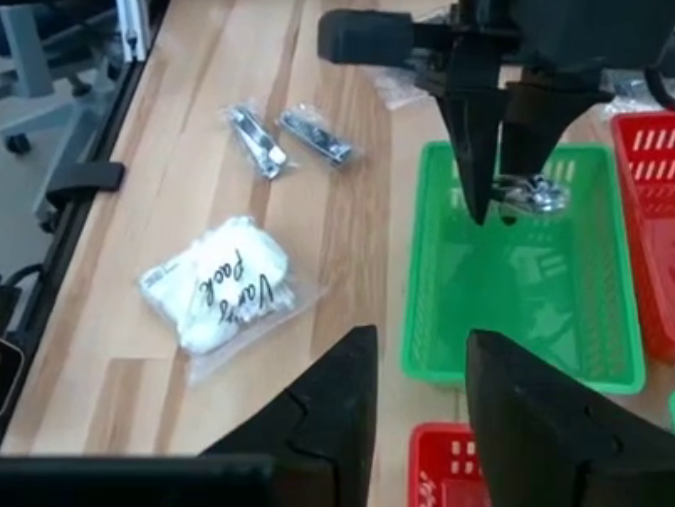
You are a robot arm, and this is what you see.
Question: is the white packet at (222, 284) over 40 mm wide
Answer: yes

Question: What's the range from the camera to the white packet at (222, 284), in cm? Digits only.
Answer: 34.1

